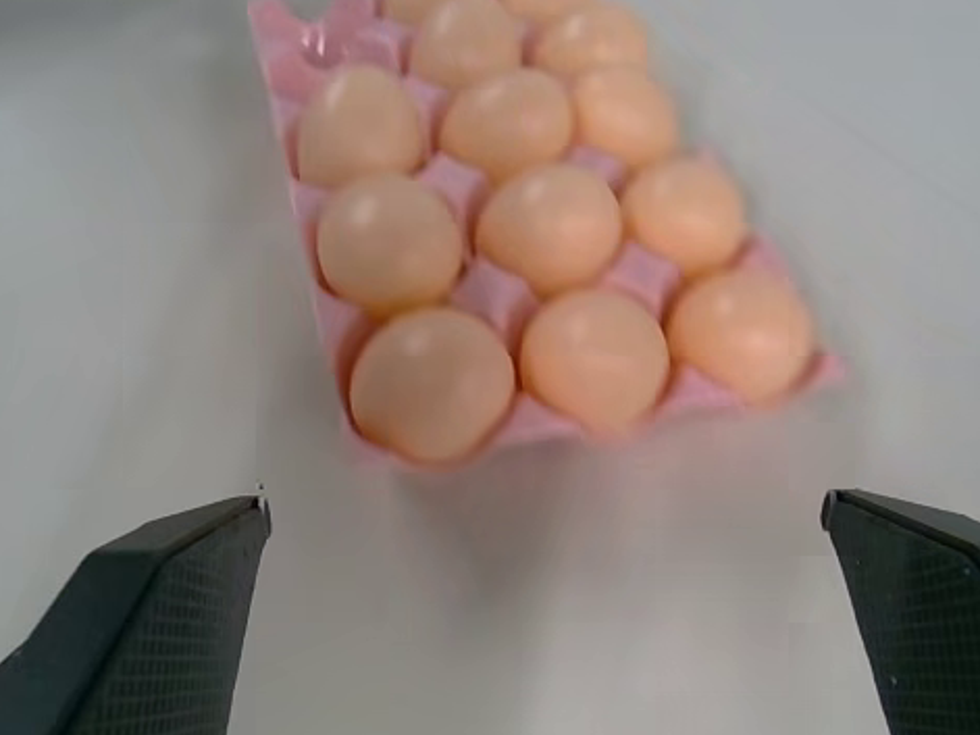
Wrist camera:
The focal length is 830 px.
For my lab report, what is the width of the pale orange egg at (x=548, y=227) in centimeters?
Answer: about 3.5cm
